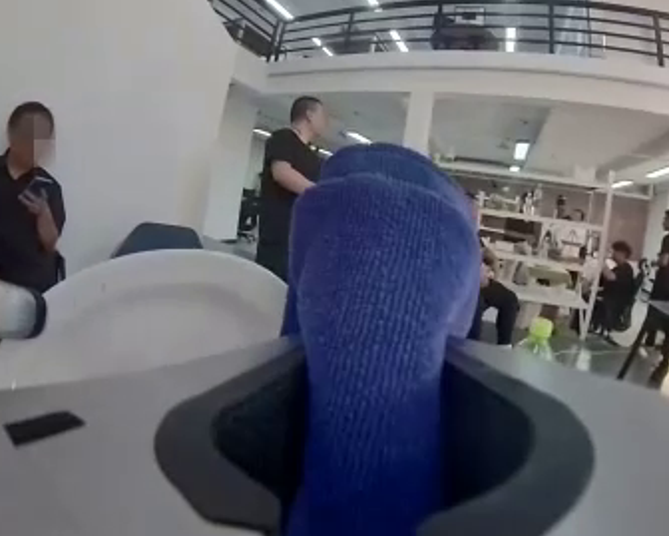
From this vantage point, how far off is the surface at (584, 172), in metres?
About 2.186 m.
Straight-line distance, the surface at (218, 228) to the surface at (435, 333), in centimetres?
About 626.2 cm.
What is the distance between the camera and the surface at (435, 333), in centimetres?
About 8.4 cm.
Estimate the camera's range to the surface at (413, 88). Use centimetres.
About 281.2 cm.
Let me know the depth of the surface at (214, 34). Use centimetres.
About 161.2 cm.
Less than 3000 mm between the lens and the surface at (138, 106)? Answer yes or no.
Yes.
